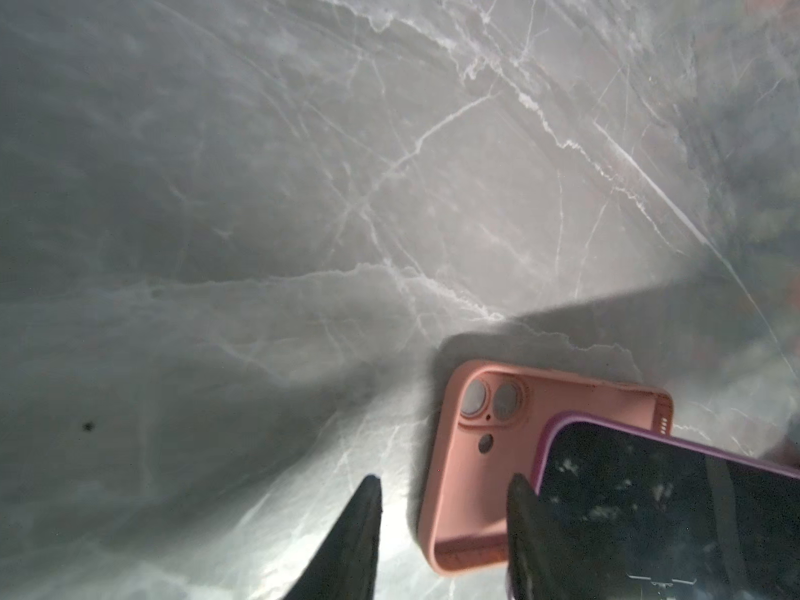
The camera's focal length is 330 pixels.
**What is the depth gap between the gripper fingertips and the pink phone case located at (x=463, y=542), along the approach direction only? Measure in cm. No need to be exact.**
2 centimetres.

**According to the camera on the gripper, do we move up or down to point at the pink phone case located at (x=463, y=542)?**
Down.

